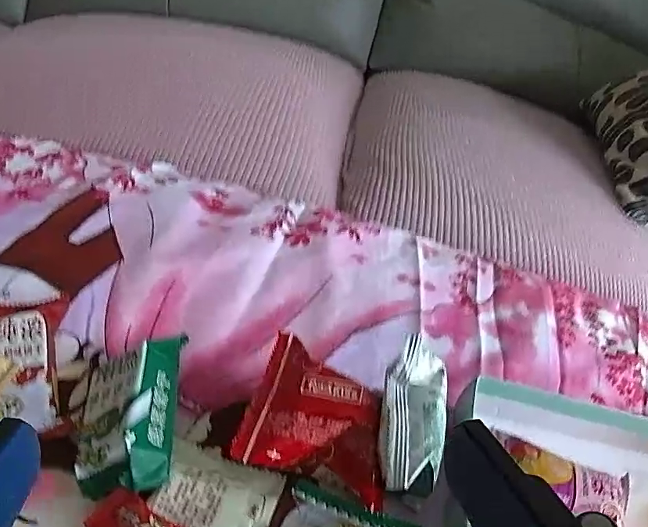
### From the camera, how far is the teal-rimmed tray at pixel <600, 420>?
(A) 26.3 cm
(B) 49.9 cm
A

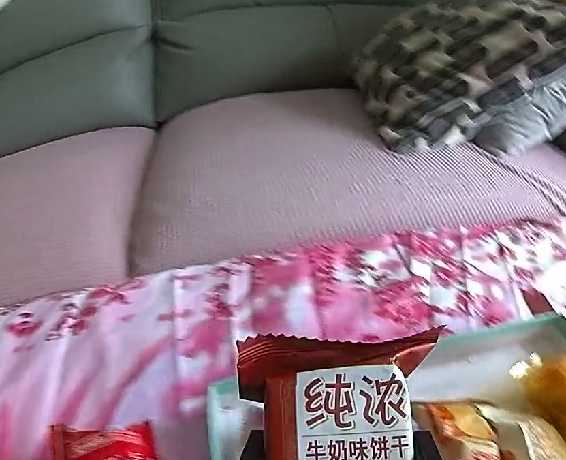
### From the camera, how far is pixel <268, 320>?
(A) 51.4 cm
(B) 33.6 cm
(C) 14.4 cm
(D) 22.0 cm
B

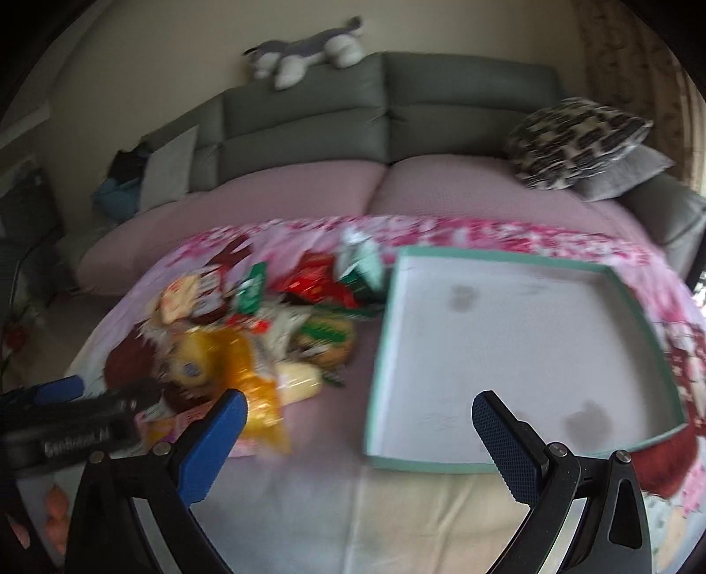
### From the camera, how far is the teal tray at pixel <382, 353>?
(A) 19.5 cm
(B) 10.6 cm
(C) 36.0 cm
A

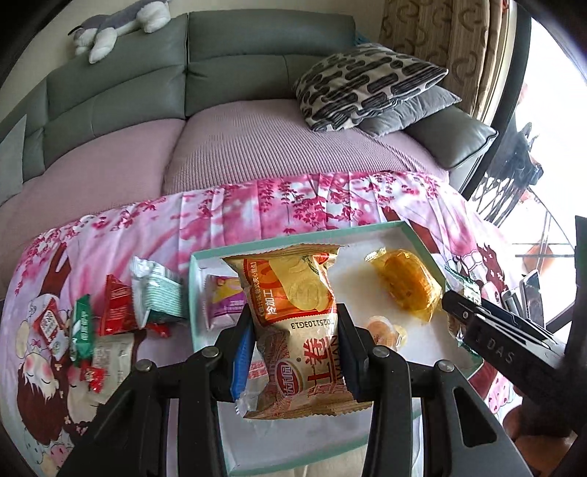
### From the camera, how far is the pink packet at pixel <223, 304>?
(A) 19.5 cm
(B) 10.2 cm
A

